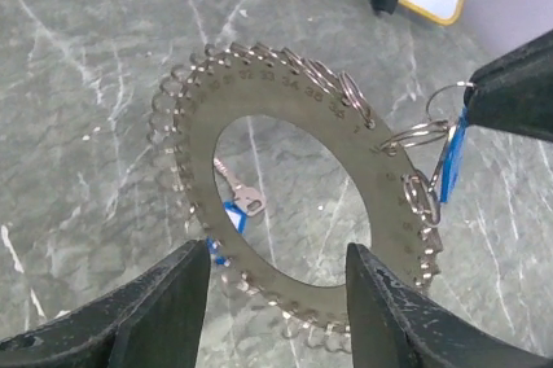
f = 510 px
The approach-axis offset between the TCP and the blue tag at pixel [451, 166] is 3cm.
The range from the camera to the small metal key is 37cm.
For the fingers to line up with the blue tag at pixel [451, 166], the hand should shift 5cm to the right.
To be in line with the small metal key, the fingertips should slide 4cm to the left.
